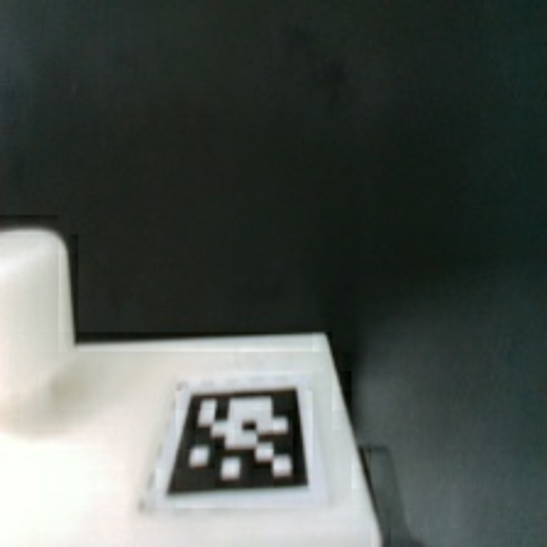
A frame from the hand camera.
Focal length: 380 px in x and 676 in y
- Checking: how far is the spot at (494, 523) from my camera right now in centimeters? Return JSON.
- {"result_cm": 11.4}
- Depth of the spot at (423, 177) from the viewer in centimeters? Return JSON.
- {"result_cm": 9.9}
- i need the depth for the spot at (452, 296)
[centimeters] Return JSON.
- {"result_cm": 10.4}
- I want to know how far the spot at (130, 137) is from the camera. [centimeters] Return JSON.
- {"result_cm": 9.6}
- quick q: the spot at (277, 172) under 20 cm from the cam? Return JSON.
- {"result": true}
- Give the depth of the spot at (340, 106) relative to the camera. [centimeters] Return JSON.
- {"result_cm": 9.6}
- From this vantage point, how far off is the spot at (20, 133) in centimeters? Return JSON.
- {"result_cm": 9.5}
